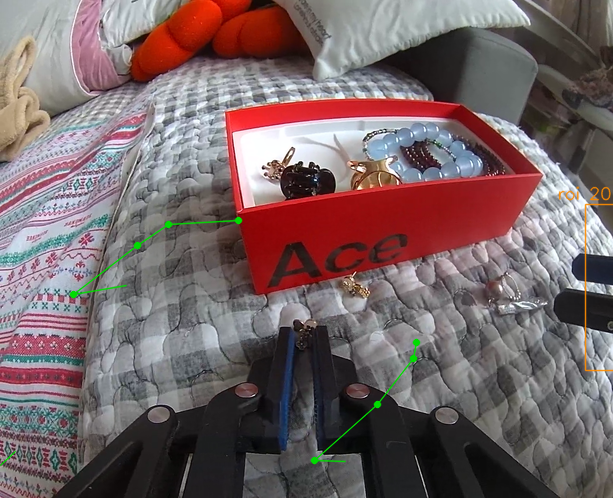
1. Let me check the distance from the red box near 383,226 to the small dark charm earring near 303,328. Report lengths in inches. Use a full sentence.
The real-world distance between the red box near 383,226 and the small dark charm earring near 303,328 is approximately 2 in.
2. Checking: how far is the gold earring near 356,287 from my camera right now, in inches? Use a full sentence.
The distance between the lens and the gold earring near 356,287 is 6 in.
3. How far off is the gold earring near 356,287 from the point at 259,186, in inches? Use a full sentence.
In the real scene, the point at 259,186 and the gold earring near 356,287 are separated by 3 in, point to point.
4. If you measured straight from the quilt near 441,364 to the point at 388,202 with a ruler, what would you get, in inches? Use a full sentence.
distance from the quilt near 441,364 to the point at 388,202 is roughly 3 in
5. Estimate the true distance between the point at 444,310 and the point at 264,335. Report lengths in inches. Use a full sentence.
The actual distance between the point at 444,310 and the point at 264,335 is close to 4 in.
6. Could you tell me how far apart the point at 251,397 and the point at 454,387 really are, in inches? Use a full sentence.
Going straight from the point at 251,397 to the point at 454,387 covers 4 in.
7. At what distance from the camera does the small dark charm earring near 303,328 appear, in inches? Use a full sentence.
From the viewpoint of this photo, the small dark charm earring near 303,328 is 5 in away.
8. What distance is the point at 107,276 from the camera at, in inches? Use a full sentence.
The point at 107,276 sits 6 in from the camera.
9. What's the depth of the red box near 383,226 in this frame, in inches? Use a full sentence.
The red box near 383,226 has a depth from the camera of 5 in.
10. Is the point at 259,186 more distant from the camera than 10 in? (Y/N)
N
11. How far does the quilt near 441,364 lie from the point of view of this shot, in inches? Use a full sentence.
The distance from the camera to the quilt near 441,364 is 5 in.
